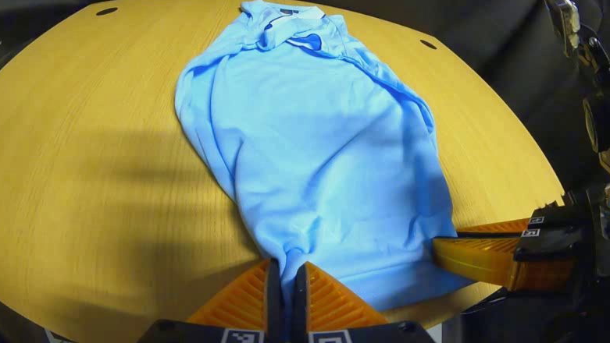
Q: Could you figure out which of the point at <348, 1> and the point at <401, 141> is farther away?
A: point at <348, 1>
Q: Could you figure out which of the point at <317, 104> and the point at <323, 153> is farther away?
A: point at <317, 104>
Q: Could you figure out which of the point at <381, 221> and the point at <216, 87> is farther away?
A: point at <216, 87>
